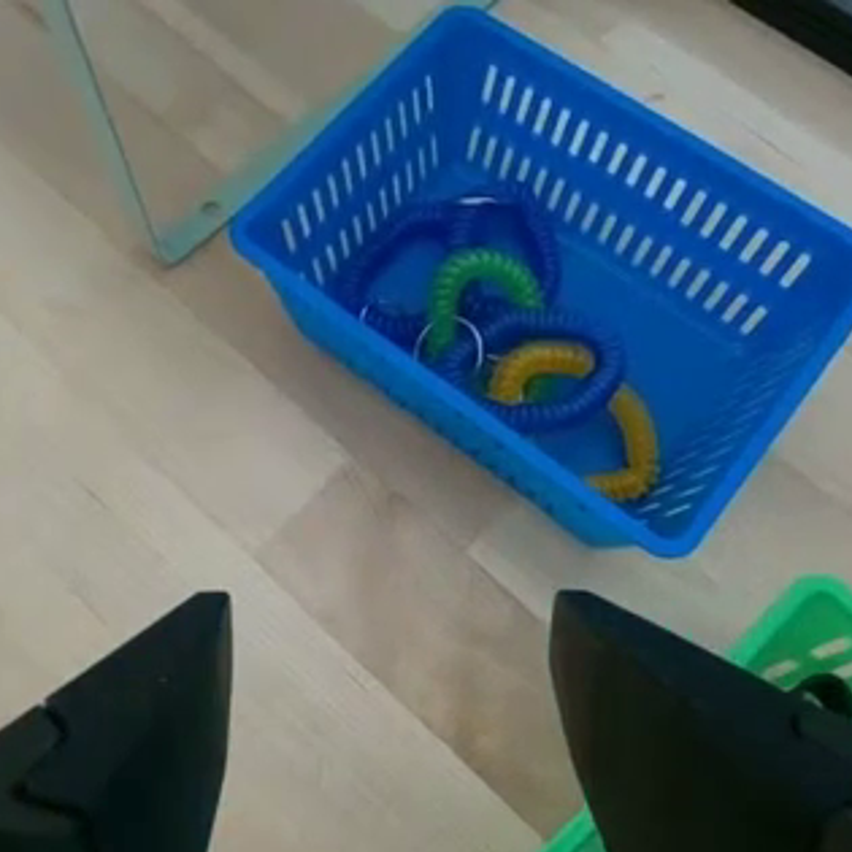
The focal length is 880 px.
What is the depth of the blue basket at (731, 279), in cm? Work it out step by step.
Physical size ≈ 15.3 cm
Opposite edges: (343, 110), (778, 428)
Apparent size = √((778 − 343)² + (428 − 110)²) = 539 px
Distance = focal length × physical size ÷ apparent size = 880 × 15.3 ÷ 539 = 25.0 cm
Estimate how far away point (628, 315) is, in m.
0.297
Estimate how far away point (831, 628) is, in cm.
21.7
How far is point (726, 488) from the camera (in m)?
0.219
